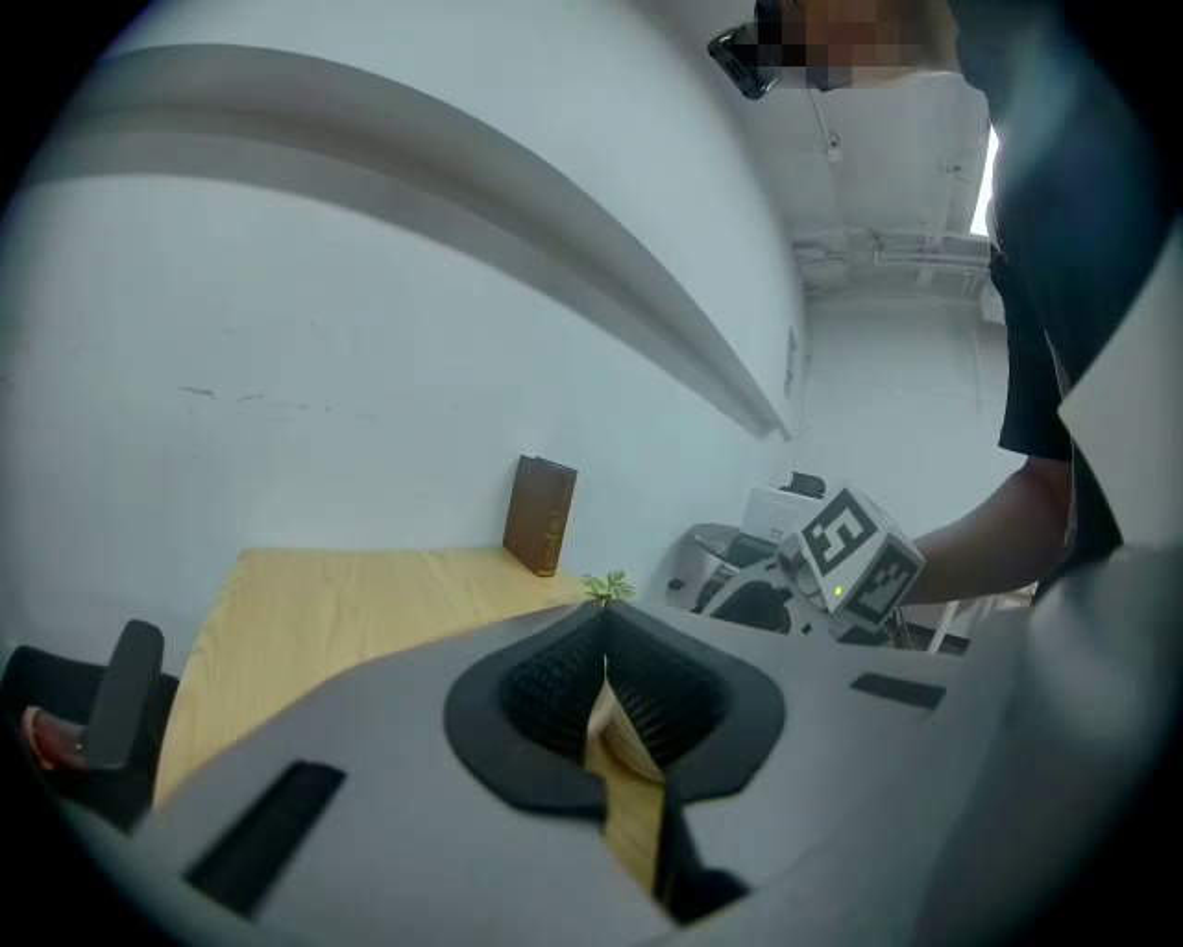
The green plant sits 432 mm from the camera.
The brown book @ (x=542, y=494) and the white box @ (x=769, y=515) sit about 877 mm from each other.
